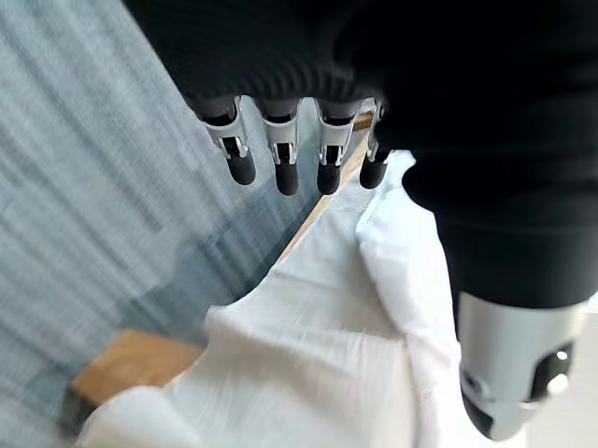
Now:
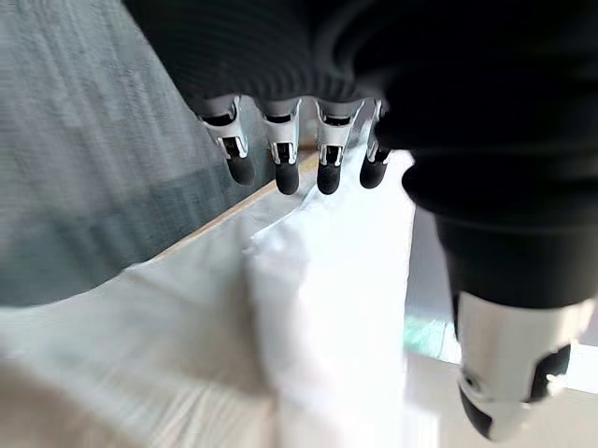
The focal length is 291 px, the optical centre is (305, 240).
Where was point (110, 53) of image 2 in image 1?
hidden
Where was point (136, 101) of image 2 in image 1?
hidden
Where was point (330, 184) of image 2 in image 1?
on the gripper
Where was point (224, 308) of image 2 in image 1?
[351, 285]
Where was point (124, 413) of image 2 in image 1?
[323, 355]
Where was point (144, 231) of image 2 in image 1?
[247, 236]
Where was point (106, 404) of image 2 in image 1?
[310, 351]
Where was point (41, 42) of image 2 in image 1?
[164, 112]
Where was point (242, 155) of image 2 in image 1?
on the gripper
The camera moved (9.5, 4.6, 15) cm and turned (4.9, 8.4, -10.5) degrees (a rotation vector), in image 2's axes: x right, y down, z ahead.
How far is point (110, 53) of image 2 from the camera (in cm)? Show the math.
Same point in image 1: hidden, so can't triangulate
Estimated depth ≈ 62.1 cm
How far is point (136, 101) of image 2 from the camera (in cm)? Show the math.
Same point in image 1: hidden, so can't triangulate
Estimated depth ≈ 69.4 cm
